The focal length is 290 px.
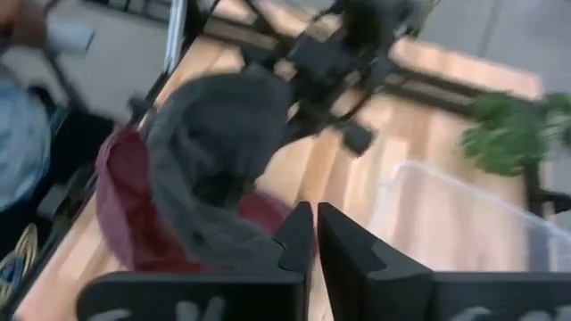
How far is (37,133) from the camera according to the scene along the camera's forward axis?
2.342 ft

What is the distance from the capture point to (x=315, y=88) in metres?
0.30

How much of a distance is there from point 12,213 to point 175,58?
1.887 ft

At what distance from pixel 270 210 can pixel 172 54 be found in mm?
392

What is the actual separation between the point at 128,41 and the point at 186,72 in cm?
105.8

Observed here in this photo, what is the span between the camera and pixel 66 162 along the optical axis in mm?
762

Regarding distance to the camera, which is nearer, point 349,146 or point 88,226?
point 349,146

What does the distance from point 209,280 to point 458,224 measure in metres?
0.56

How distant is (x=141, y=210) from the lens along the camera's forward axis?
0.41 meters

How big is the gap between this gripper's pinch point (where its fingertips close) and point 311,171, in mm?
414

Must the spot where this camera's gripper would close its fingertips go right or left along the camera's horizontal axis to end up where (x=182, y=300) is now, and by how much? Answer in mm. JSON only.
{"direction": "left", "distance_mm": 23}

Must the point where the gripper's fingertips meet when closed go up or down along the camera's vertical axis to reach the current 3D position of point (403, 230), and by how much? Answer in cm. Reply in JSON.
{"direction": "down", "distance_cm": 9.7}

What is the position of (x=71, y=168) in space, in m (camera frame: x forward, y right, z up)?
(0.755, -0.565, -0.019)

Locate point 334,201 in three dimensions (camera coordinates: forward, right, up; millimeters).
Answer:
(500, 83, -68)

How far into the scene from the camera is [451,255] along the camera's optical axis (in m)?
0.47

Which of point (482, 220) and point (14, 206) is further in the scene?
point (14, 206)

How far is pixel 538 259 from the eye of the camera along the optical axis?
1.566 feet

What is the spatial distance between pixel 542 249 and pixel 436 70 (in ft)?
1.30

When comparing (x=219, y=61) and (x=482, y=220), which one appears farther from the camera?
(x=219, y=61)

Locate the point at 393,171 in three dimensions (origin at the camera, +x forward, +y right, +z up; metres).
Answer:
(0.533, 0.199, -0.018)

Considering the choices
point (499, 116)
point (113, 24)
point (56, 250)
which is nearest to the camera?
point (56, 250)

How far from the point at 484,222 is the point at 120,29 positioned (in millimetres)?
1666

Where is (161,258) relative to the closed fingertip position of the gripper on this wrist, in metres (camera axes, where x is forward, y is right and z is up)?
(0.266, -0.173, -0.107)

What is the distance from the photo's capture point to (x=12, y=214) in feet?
2.32

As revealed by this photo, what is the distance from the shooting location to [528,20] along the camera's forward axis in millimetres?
1993

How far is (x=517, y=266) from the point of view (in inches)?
18.59

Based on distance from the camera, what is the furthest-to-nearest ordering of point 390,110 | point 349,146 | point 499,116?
point 390,110
point 499,116
point 349,146
